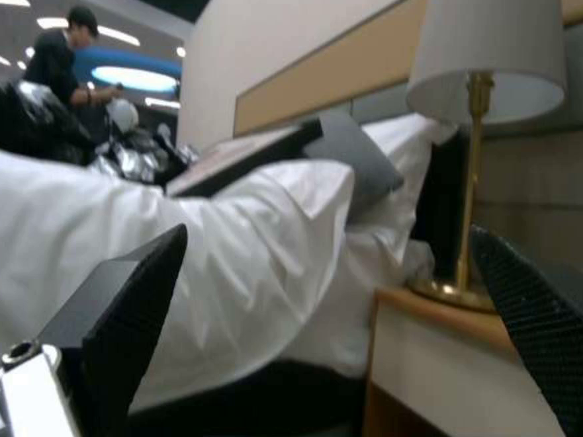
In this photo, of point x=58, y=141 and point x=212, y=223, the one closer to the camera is point x=212, y=223.
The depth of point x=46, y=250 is 41.0 centimeters.
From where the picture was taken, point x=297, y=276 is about 56.3 centimeters away.
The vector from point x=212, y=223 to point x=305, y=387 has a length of 36.1 centimeters.
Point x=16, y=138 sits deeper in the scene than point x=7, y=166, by 43.6 centimeters.
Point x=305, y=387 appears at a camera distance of 70.9 centimeters.
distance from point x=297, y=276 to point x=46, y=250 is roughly 35.7 centimeters
